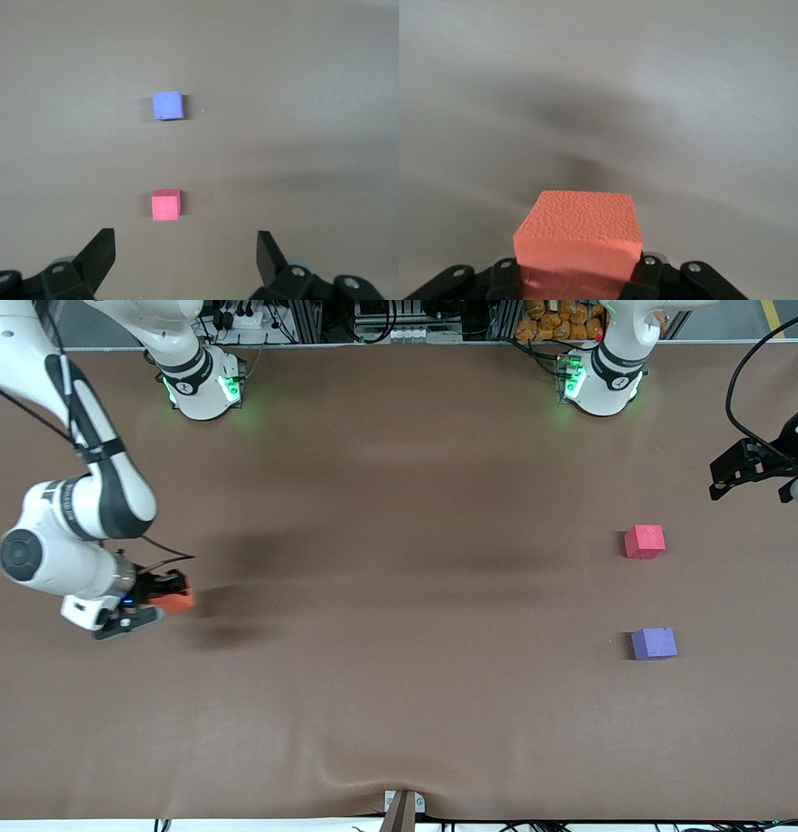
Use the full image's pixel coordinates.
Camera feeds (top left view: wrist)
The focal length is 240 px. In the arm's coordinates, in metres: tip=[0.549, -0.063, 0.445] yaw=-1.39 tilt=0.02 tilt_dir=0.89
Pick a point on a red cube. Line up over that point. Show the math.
Red cube: pixel (166, 205)
Where the gripper would land: (199, 164)
Offset right in the image ≈ -0.080 m
Offset up in the image ≈ -0.091 m
Image right, in the arm's axes = (cos(yaw), sin(yaw)) = (cos(-1.39), sin(-1.39)) = (0.180, -0.984)
Image up, in the arm's axes = (-sin(yaw), cos(yaw)) = (0.984, 0.180)
Move = offset right * image right + offset up * image up = -0.080 * (0.180, -0.984) + (-0.091) * (0.984, 0.180) = (-0.104, 0.062) m
Target = tip + move = (0.549, -0.063) + (-0.104, 0.062) = (0.445, -0.001) m
Length of the move = sqrt((-0.104)^2 + 0.062^2) = 0.121 m
Lined up before the move (within 0.02 m)? 0.121 >= 0.02, so no
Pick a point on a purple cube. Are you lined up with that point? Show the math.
Purple cube: pixel (168, 105)
Where the gripper would land: (199, 164)
Offset right in the image ≈ -0.066 m
Offset up in the image ≈ 0.139 m
Image right, in the arm's axes = (cos(yaw), sin(yaw)) = (cos(-1.39), sin(-1.39)) = (0.180, -0.984)
Image up, in the arm's axes = (-sin(yaw), cos(yaw)) = (0.984, 0.180)
Move = offset right * image right + offset up * image up = -0.066 * (0.180, -0.984) + 0.139 * (0.984, 0.180) = (0.125, 0.090) m
Target = tip + move = (0.549, -0.063) + (0.125, 0.090) = (0.674, 0.027) m
Length of the move = sqrt(0.125^2 + 0.090^2) = 0.154 m
Lined up (within 0.02 m)? 0.154 >= 0.02, so no
